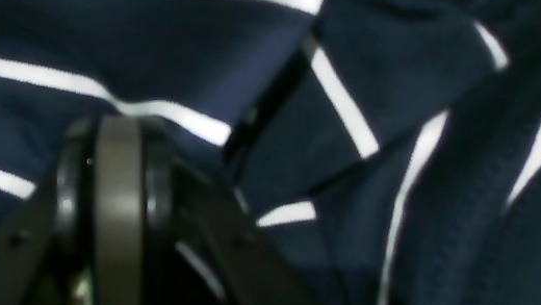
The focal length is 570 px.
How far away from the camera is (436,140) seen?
0.419 feet

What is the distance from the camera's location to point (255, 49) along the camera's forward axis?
4.71 inches

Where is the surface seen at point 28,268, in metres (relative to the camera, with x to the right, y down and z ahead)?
(-0.032, 0.016, 0.072)

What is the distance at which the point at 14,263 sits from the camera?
0.07 metres

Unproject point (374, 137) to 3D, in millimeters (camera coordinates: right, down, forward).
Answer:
(20, -3, 125)

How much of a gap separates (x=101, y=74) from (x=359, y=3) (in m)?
0.06

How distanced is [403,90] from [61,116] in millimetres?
71

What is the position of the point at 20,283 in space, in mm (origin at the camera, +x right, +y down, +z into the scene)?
(-32, 17, 69)

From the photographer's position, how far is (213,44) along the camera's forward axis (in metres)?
0.12

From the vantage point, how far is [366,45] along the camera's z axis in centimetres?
12.8

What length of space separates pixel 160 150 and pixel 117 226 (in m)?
0.01

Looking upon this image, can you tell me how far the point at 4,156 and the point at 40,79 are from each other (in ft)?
0.06

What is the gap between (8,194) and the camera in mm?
108

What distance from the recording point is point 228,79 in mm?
119

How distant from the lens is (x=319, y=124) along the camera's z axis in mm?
125

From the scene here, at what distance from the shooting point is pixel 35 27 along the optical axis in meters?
0.11
